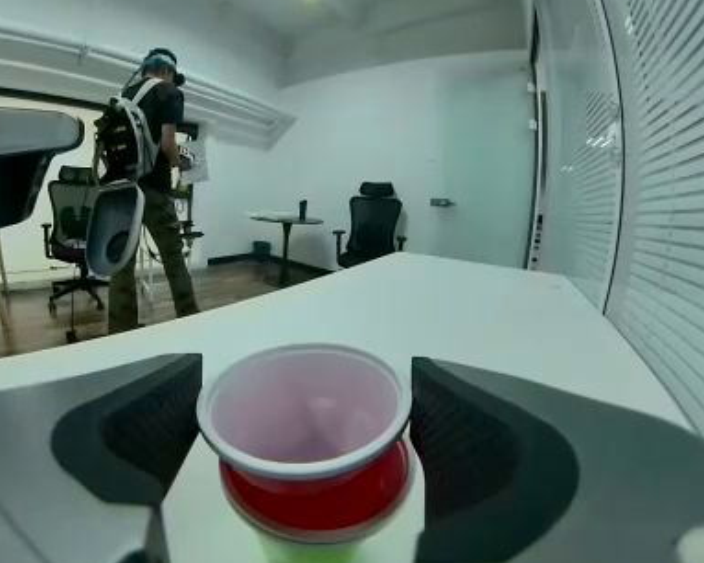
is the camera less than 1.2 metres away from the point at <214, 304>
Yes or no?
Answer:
No
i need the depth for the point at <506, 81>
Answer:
About 2.11 metres
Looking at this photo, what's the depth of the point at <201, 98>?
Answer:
About 2.45 metres
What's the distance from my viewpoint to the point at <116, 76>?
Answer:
About 1.57 metres
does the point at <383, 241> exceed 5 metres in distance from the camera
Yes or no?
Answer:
No
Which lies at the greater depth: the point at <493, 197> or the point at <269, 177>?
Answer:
The point at <269, 177>
